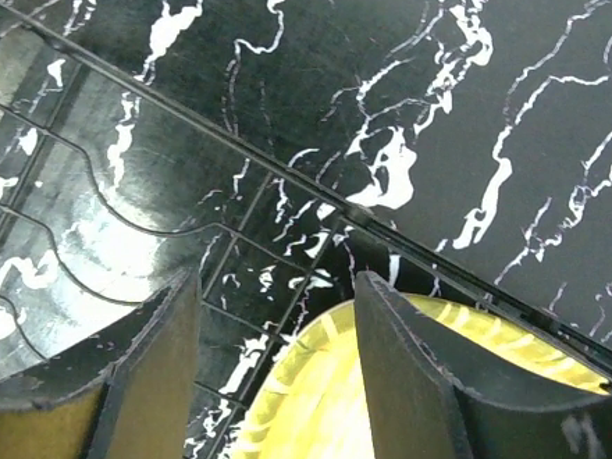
(1) How much distance separates the camera from the point at 248,238?
(a) 38.2 cm
(b) 55.7 cm
(c) 26.3 cm
Solution: (c) 26.3 cm
(2) Which is nearest the camera out of the point at 445,283 and the point at 359,299?
(a) the point at 445,283
(b) the point at 359,299
Solution: (b) the point at 359,299
(3) Tell me which of the point at 95,413 and the point at 565,173 is more distant from the lens.
(a) the point at 95,413
(b) the point at 565,173
Solution: (b) the point at 565,173
(4) What's the distance to the point at 452,335 from the camera position?
(a) 2.2 cm
(b) 9.8 cm
(c) 20.4 cm
(d) 4.7 cm
Solution: (b) 9.8 cm
